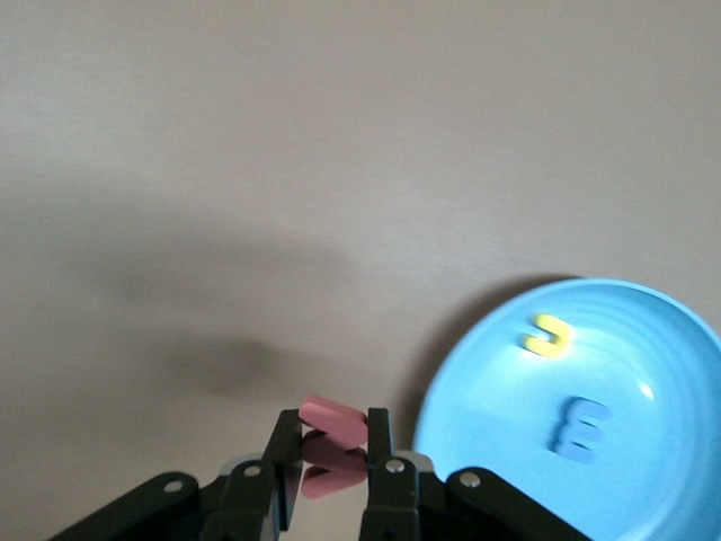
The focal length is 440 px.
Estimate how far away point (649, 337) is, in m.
0.26
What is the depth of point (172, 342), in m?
0.24
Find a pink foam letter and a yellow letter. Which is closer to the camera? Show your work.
Pink foam letter: at (332, 422), depth ≈ 14.8 cm
Yellow letter: at (562, 336), depth ≈ 24.9 cm
Depths: 14.8 < 24.9
Closer: pink foam letter
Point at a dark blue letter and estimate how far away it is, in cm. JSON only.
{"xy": [577, 428], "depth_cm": 25.5}
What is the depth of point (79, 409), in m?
0.23
